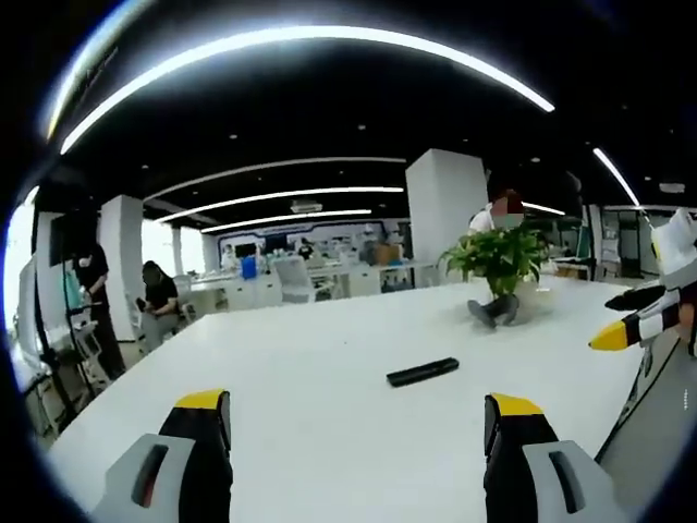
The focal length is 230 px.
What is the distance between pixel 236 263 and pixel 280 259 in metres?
3.608

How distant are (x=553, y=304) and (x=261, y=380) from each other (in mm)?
999

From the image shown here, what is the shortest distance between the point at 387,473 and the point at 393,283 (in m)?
3.592

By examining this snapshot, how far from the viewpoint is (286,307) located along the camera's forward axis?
109.4cm

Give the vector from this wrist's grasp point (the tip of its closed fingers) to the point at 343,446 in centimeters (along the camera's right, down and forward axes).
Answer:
(-2.0, 16.9, 12.5)

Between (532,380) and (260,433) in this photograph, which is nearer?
(260,433)

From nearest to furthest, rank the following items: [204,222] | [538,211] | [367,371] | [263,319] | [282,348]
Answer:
[367,371] → [282,348] → [263,319] → [538,211] → [204,222]

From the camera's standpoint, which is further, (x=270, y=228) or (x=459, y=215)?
(x=270, y=228)

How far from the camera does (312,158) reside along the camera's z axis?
3.296 metres

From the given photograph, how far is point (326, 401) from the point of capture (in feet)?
1.175

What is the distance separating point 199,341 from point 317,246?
4961 mm

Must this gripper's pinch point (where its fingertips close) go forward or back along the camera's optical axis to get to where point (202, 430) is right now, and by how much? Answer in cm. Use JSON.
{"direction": "back", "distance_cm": 6.5}

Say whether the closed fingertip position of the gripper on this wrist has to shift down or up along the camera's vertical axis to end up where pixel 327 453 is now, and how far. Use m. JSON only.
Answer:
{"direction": "down", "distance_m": 0.172}

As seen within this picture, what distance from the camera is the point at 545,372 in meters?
0.314

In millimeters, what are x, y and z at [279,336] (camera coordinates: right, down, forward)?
(-266, 179, 705)

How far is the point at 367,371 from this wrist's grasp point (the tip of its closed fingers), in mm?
360

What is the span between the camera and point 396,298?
1.104 m

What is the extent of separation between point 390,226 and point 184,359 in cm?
572.8

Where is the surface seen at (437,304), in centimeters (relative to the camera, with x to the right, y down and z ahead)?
(31.7, 9.7, 91.6)

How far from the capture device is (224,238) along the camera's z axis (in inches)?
200.25

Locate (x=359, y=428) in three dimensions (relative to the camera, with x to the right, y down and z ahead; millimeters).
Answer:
(-1, 213, 285)

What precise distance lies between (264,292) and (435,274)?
228.5 centimetres

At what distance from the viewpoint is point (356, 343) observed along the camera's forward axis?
606 mm

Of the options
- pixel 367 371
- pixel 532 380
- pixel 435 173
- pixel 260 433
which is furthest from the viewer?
pixel 435 173

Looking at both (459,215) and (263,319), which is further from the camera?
(459,215)

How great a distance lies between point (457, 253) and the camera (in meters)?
0.738

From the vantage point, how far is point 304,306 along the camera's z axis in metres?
1.098
